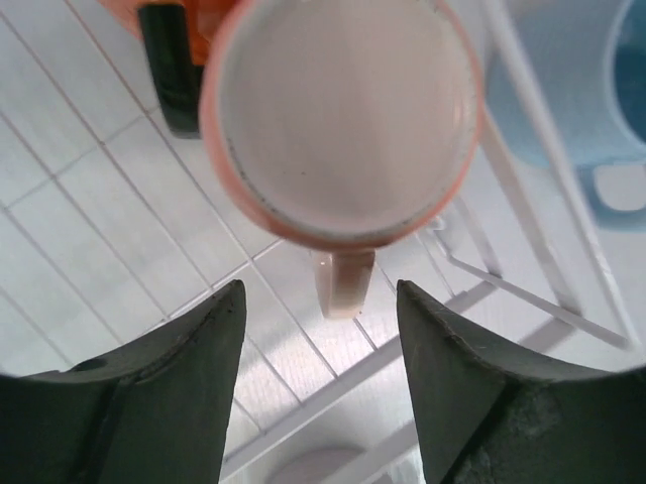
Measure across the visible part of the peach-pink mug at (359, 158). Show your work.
Real size ≈ 7.4 cm
Edges: (210, 158), (471, 158)
Size in the image = 471 - 210 = 261 px
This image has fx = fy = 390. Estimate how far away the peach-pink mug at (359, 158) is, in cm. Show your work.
Depth = focal length × real size / size in the image = 390 × 7.4 / 261 = 11.1 cm
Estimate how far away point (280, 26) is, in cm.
9.9
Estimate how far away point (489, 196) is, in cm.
26.1
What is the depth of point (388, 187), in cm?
11.1
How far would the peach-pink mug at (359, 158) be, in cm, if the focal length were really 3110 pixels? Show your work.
Depth = focal length × real size / size in the image = 3110 × 7.4 / 261 = 88.2 cm
